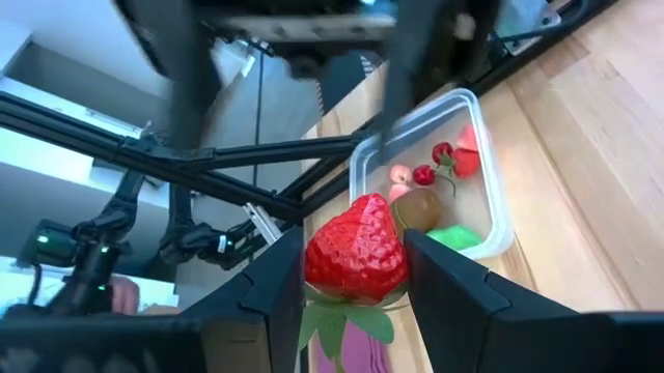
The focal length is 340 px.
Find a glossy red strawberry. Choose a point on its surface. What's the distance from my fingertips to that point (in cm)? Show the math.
Where the fingertips would meet: at (363, 241), depth: about 10.9 cm
Glossy red strawberry: at (356, 267), depth: about 8.9 cm
Forward = object depth - fingertip depth = 8.9 - 10.9 = -2.0 cm
Right of the fingertips: about -0.4 cm
Down from the fingertips: about 0.4 cm
Straight-line distance = sqrt(forward^2 + right^2 + down^2) = sqrt((-2.0)^2 + (-0.4)^2 + 0.4^2) = 2.1 cm
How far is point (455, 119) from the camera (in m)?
0.40
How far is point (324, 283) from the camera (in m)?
0.09
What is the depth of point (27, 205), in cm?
300.2
